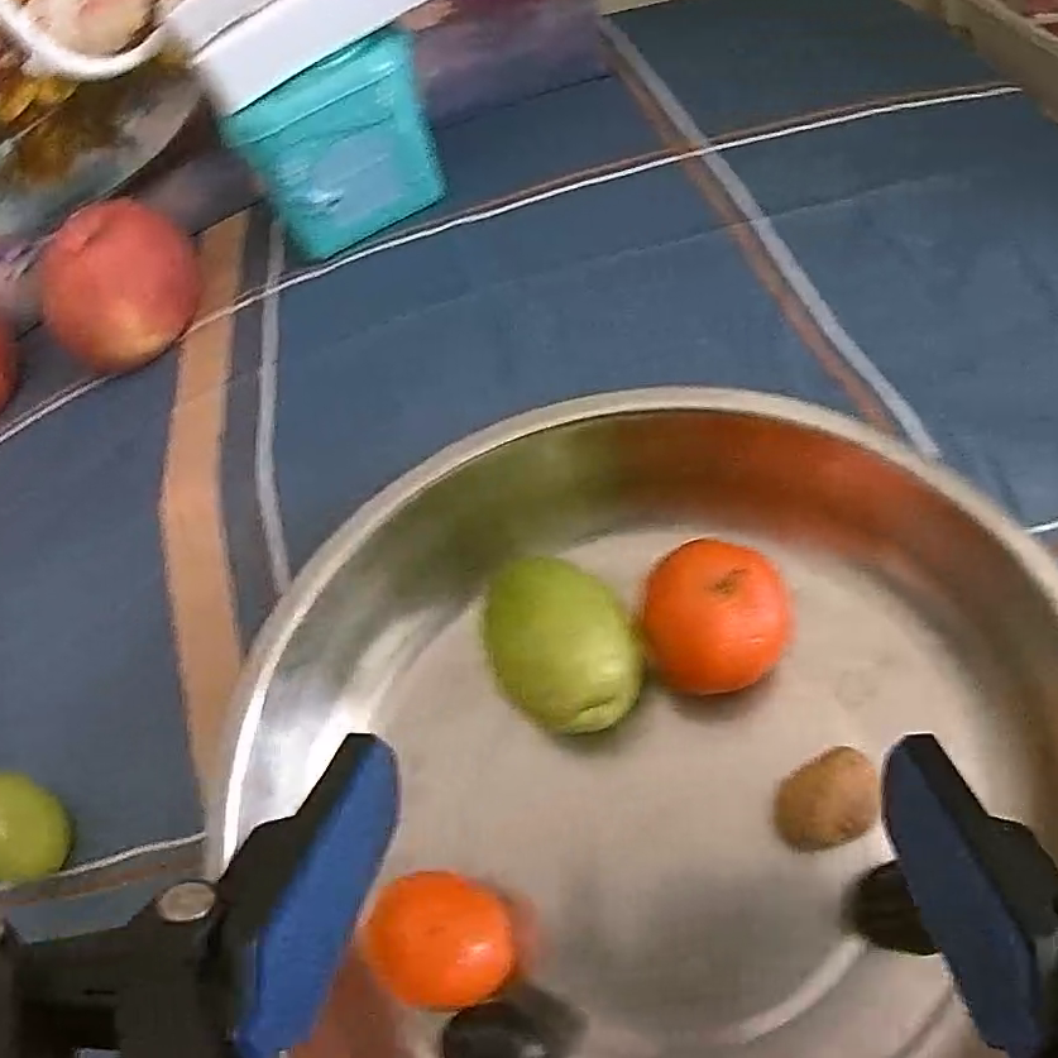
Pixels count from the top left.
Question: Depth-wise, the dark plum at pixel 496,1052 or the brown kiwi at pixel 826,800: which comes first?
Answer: dark plum

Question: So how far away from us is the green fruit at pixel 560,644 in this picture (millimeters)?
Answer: 184

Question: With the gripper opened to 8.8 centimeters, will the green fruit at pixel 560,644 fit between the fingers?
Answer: Yes.

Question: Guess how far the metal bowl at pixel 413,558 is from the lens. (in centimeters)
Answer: 21

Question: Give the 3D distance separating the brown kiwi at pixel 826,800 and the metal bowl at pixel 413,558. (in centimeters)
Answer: 13

